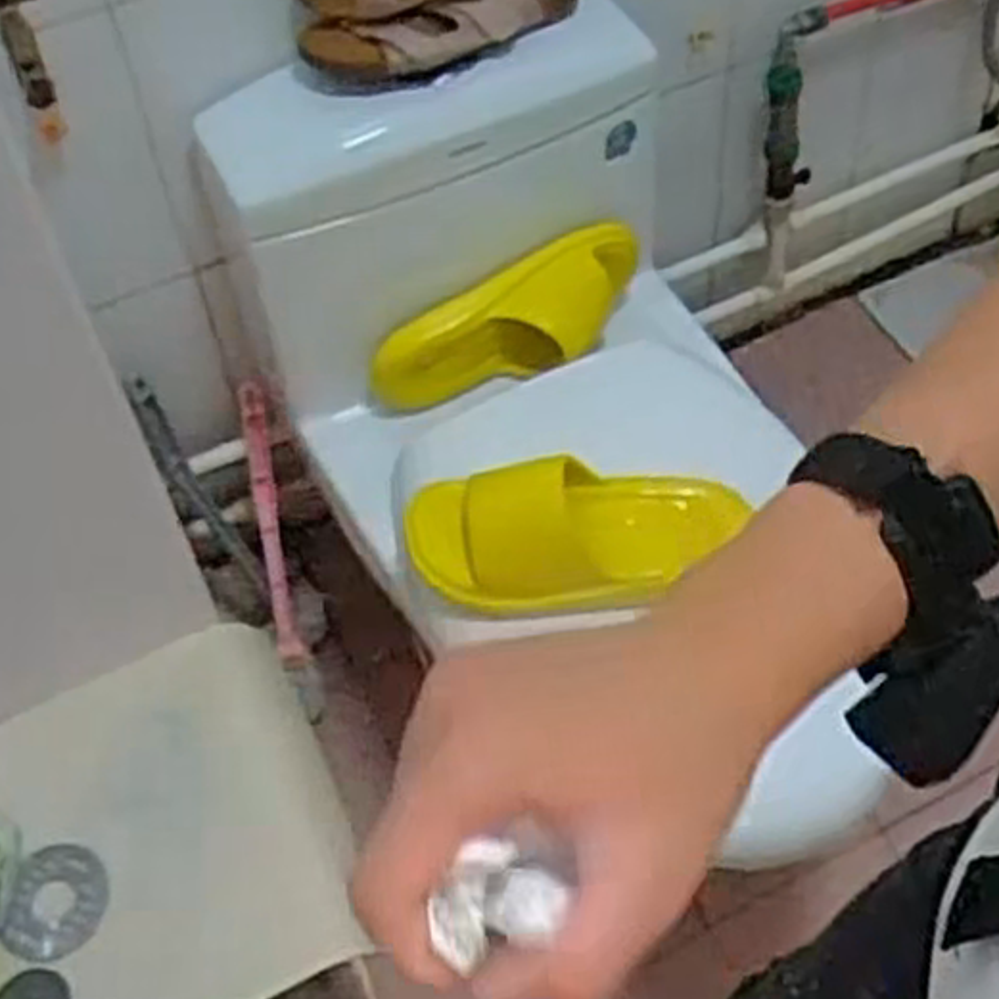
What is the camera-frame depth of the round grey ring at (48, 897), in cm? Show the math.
Edges: (53, 844), (53, 965)
Real span across the view ≈ 8.8 cm
Apparent span = 965 - 844 = 121 px
Focal length ≈ 1340 px
Depth = focal length × real span / apparent span = 1340 × 8.8 / 121 = 97.5 cm
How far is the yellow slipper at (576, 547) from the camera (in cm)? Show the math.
Edges: (403, 549), (750, 517)
Real span across the view ≈ 27.3 cm
Apparent span = √((750 - 403)² + (549 - 517)²) = 348 px
Depth = focal length × real span / apparent span = 1340 × 27.3 / 348 = 105.1 cm
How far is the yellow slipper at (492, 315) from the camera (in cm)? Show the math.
Edges: (372, 398), (639, 256)
Real span across the view ≈ 27.2 cm
Apparent span = √((639 - 372)² + (398 - 256)²) = 302 px
Depth = focal length × real span / apparent span = 1340 × 27.2 / 302 = 120.7 cm
